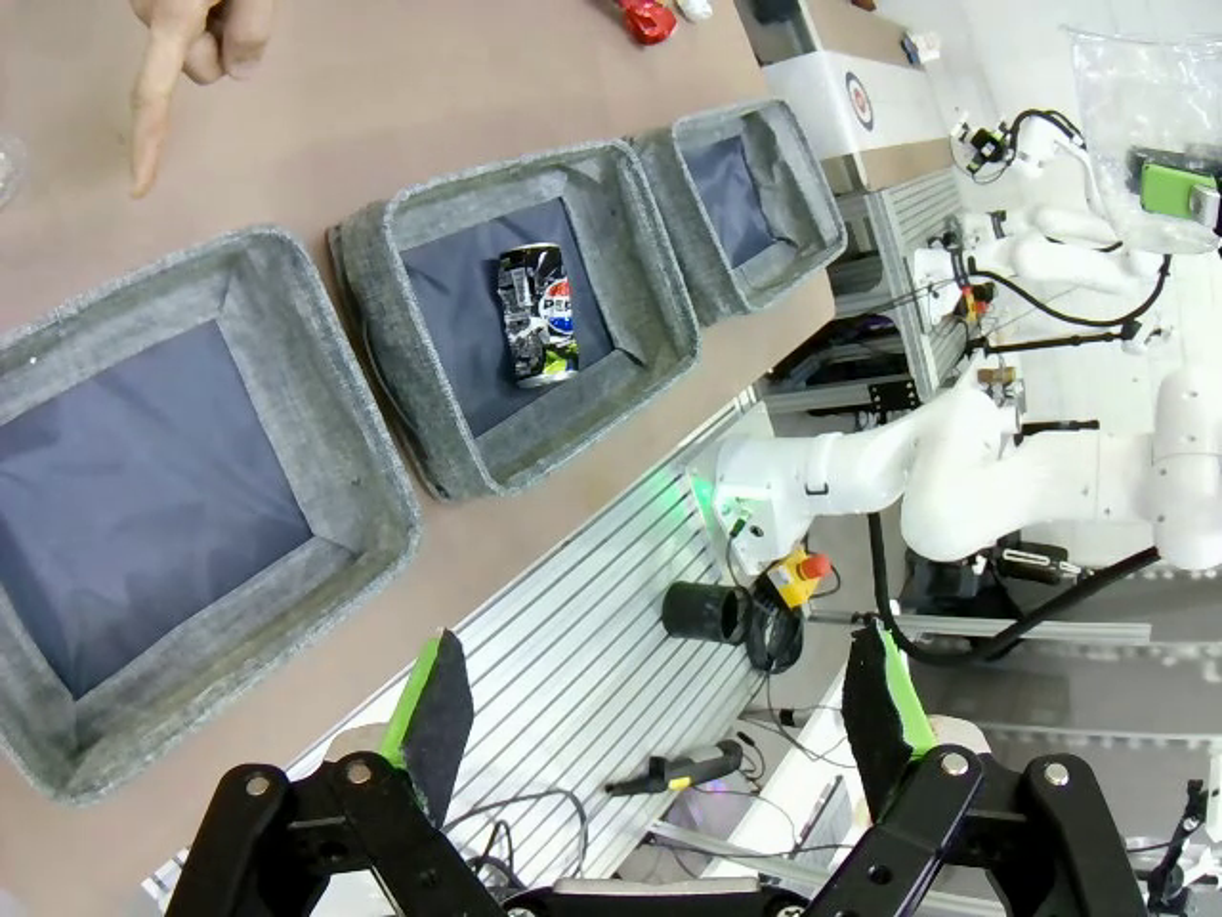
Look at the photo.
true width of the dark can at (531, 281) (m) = 0.06
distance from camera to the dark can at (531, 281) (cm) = 54
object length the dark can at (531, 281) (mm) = 111
